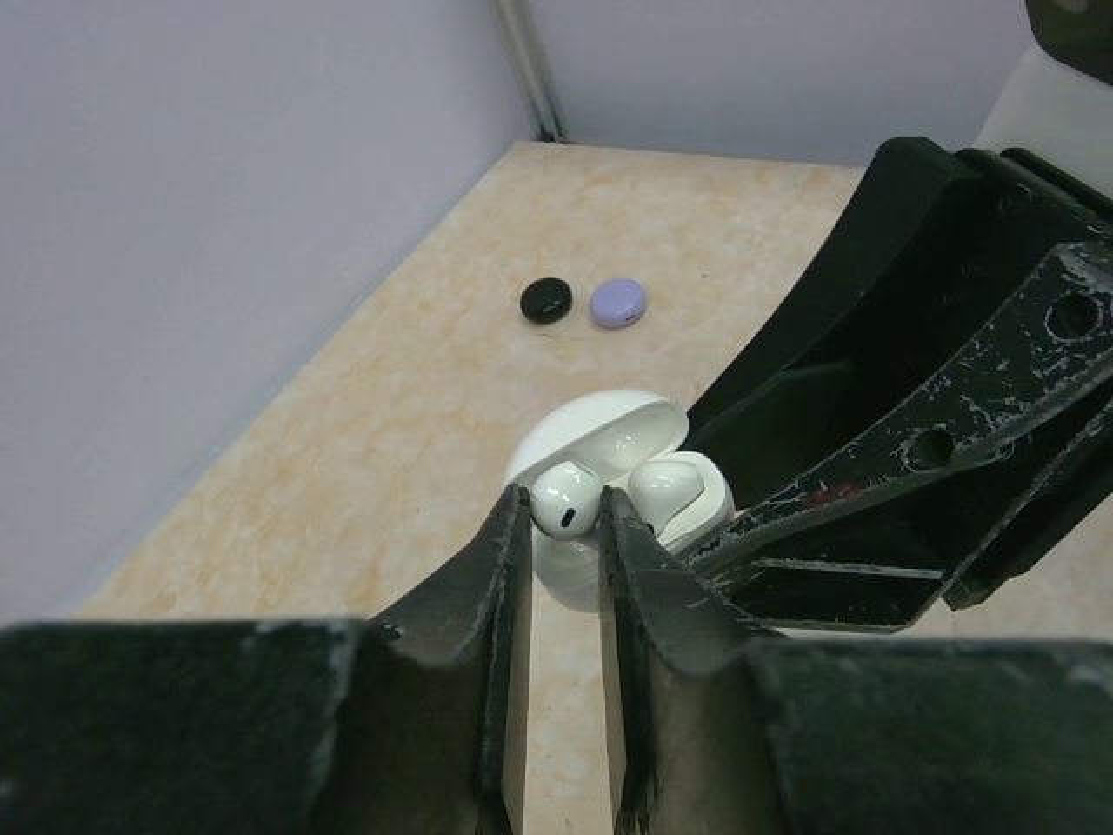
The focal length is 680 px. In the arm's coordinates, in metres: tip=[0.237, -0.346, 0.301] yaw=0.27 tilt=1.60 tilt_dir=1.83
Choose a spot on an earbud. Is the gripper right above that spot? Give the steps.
Earbud: pixel (566, 494)
Where the gripper would land: (569, 506)
Offset right in the picture ≈ 0.003 m
Offset up in the picture ≈ -0.004 m
Picture right, in the arm's axes = (cos(yaw), sin(yaw)) = (cos(0.27), sin(0.27)) = (0.964, 0.267)
Picture up, in the arm's axes = (-sin(yaw), cos(yaw)) = (-0.267, 0.964)
Move = offset right · picture right + offset up · picture up = 0.003 · (0.964, 0.267) + (-0.004) · (-0.267, 0.964) = (0.004, -0.003) m
Goal = tip + move = (0.237, -0.346) + (0.004, -0.003) = (0.241, -0.349) m
Length of the move = √(0.004² + (-0.003)²) = 0.005 m
Lined up (within 0.02 m)? 0.005 < 0.02, so yes
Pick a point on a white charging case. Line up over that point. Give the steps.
White charging case: pixel (613, 430)
Where the gripper would land: (569, 506)
Offset right in the picture ≈ 0.013 m
Offset up in the picture ≈ 0.015 m
Picture right, in the arm's axes = (cos(yaw), sin(yaw)) = (cos(0.27), sin(0.27)) = (0.964, 0.267)
Picture up, in the arm's axes = (-sin(yaw), cos(yaw)) = (-0.267, 0.964)
Move = offset right · picture right + offset up · picture up = 0.013 · (0.964, 0.267) + 0.015 · (-0.267, 0.964) = (0.009, 0.018) m
Goal = tip + move = (0.237, -0.346) + (0.009, 0.018) = (0.246, -0.328) m
Length of the move = √(0.009² + 0.018²) = 0.02012 m
Lined up before the move (within 0.02 m)? 0.02012 ≥ 0.02, so no
